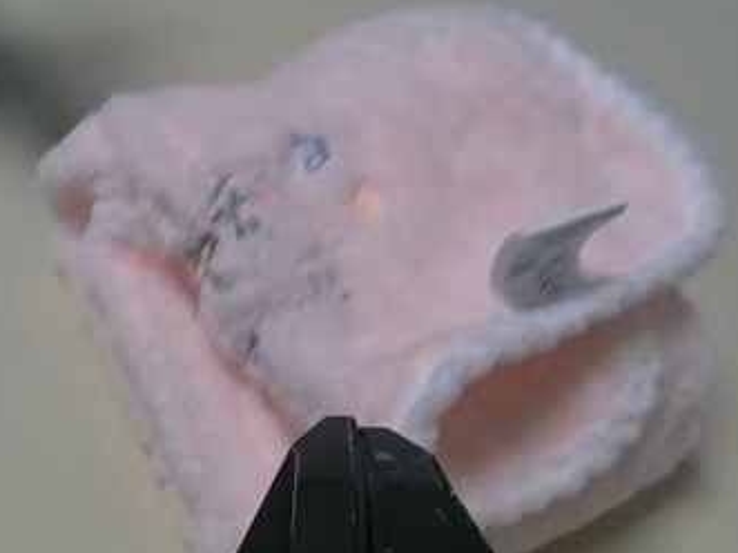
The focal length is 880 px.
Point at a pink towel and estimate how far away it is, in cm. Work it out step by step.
Location: (429, 233)
Endpoints: (128, 384), (719, 205)
Size in the image = sqrt((719 - 128)^2 + (384 - 205)^2) = 618 px
Actual size ≈ 14.8 cm
Distance from the camera = focal length * actual size / size in the image = 880 * 14.8 / 618 = 21.1 cm
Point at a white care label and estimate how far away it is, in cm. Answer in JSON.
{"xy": [536, 273], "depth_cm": 18.3}
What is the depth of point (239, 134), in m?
0.217
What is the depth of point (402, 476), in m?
0.102
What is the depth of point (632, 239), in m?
0.203
